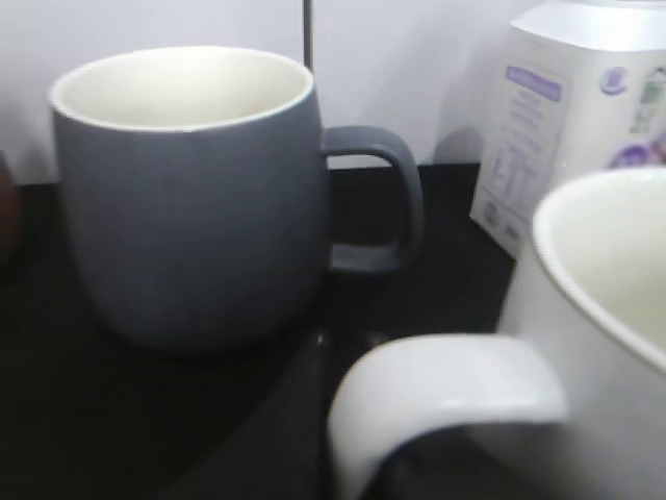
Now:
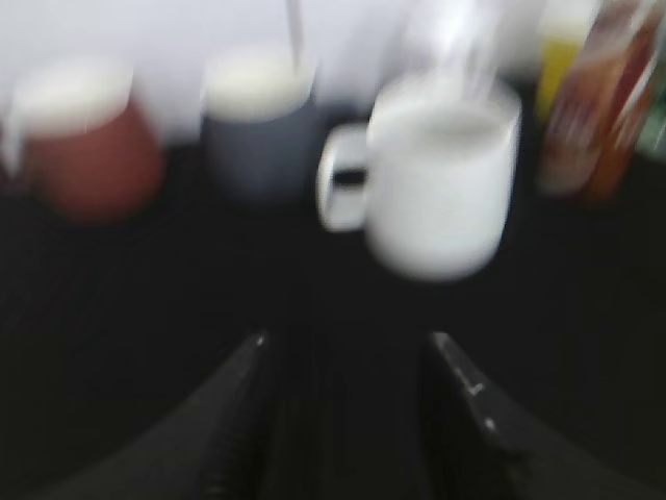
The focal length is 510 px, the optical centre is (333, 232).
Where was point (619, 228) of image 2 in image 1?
out of view
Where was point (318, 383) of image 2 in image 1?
out of view
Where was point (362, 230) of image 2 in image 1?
out of view
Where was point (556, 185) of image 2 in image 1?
out of view
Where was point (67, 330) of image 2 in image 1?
out of view
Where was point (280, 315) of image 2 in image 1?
out of view
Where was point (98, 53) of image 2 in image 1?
out of view
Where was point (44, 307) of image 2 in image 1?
out of view
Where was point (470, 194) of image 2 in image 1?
out of view
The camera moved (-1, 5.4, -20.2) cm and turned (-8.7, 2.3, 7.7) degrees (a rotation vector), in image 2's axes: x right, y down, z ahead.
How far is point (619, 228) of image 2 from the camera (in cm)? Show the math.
In image 1: out of view, so can't triangulate
Depth ≈ 32.5 cm
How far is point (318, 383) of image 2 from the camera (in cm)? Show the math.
In image 1: out of view, so can't triangulate
Depth ≈ 25.3 cm
